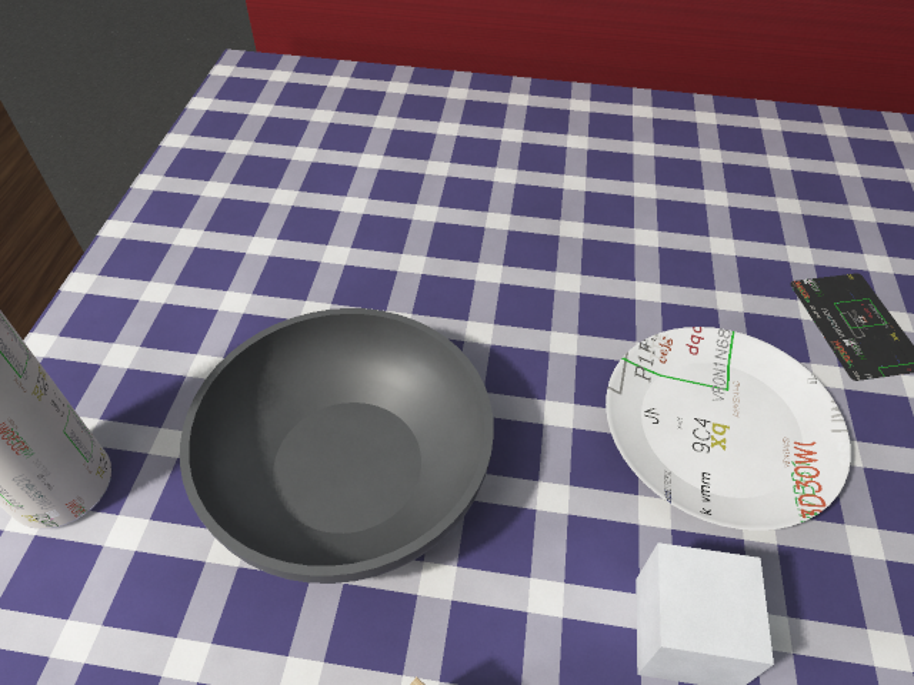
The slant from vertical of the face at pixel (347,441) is 90°.
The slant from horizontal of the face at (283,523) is 27°.
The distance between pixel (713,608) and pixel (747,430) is 138 millimeters.
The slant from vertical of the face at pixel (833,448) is 67°.
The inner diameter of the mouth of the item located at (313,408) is 149 millimeters.
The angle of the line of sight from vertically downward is 39°.
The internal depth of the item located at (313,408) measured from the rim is 42 millimeters.
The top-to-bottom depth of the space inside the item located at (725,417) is 8 millimeters.
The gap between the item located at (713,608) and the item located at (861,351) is 172 millimeters.
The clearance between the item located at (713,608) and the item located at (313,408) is 85 millimeters.
